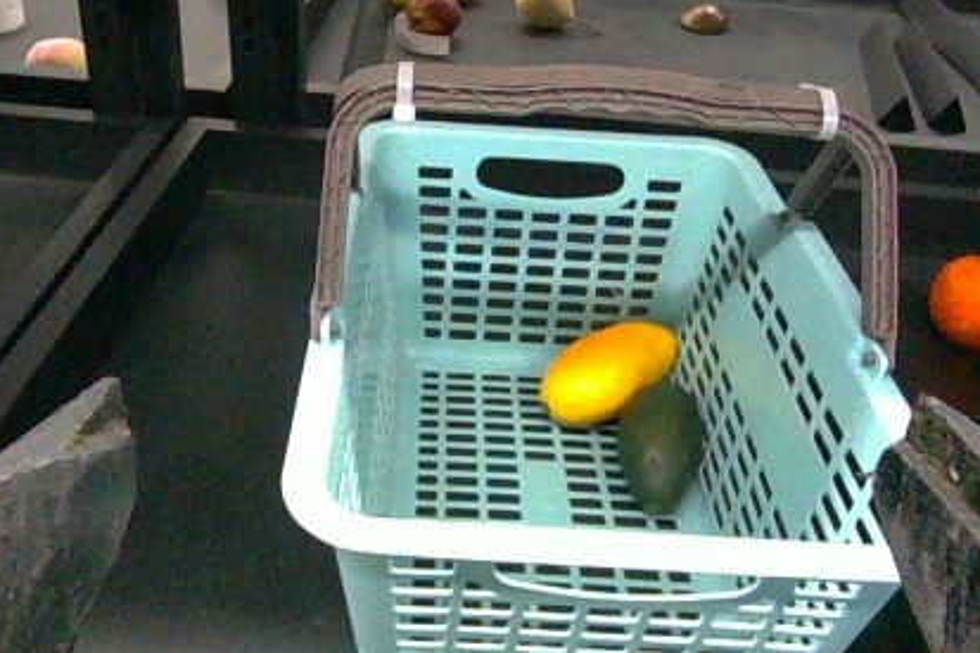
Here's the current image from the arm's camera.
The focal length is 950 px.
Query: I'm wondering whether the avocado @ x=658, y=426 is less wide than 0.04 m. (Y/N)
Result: N
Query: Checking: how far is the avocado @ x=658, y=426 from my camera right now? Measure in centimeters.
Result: 62.4
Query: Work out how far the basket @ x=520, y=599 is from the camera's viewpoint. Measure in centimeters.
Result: 39.2
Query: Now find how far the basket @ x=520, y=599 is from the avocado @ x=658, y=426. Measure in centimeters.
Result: 25.8
